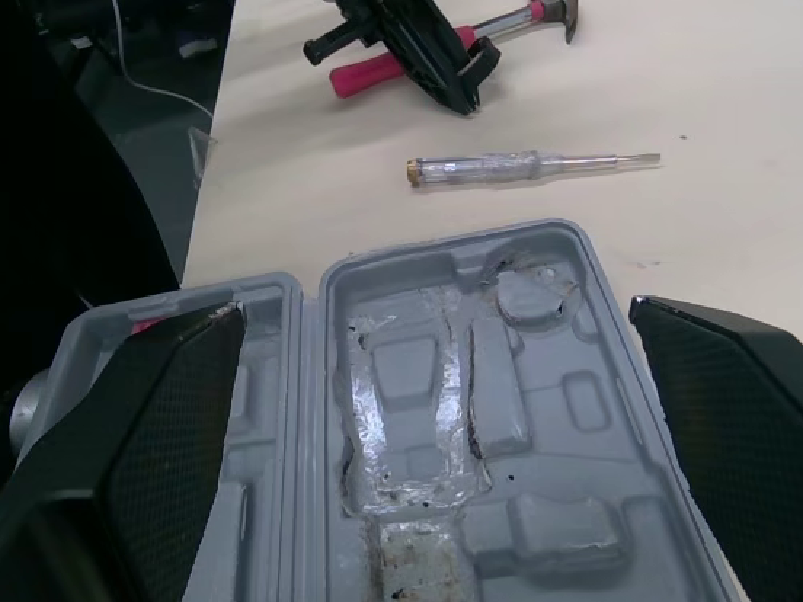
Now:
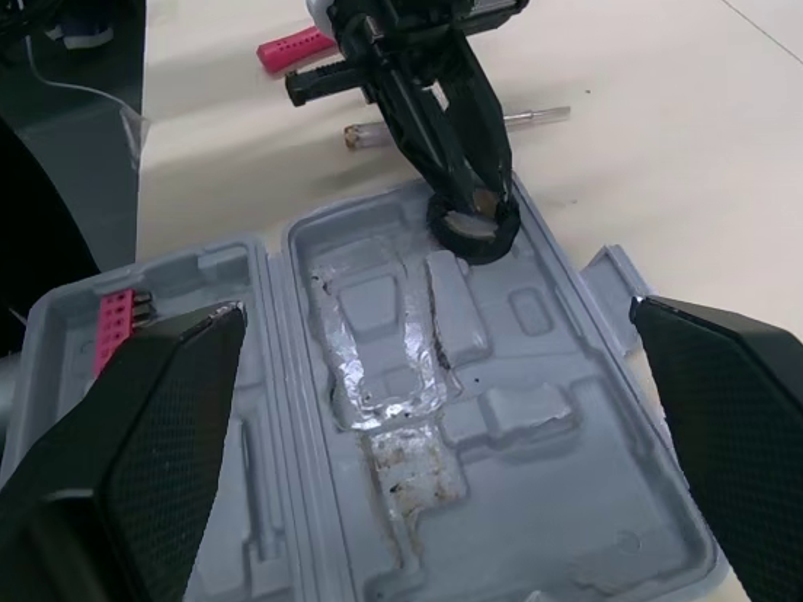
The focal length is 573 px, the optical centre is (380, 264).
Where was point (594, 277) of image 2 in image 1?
hidden
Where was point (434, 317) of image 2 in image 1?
[471, 395]
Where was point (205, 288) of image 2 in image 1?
hidden
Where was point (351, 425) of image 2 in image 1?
[361, 508]
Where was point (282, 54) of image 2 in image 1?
[355, 80]
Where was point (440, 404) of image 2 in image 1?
[464, 499]
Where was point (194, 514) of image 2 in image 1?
on the gripper
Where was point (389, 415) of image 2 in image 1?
[406, 501]
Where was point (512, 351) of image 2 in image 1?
[557, 448]
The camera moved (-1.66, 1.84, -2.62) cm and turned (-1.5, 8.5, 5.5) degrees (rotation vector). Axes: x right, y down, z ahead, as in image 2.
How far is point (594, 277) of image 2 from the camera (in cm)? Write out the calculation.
In image 1: hidden, so can't triangulate
Depth by eye ≈ 23.4 cm
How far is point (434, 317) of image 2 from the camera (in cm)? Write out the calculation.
In image 1: (471, 395)
Lens distortion: small
Corrected for the turn = (471, 395) rotated by (1.5, -8.5, -5.5) degrees = (396, 373)
Shift in y = 373 - 317 = 56 px
Pixels from centre = 373 - 264 = 109 px
Depth = (focal length · move down - pixels from centre · move ahead) / shift = (573 · 1.84 - 109 · (-2.62)) / 56 = (1054.32 - (-285.58)) / 56 = 1339.9 / 56 = 23.9 cm
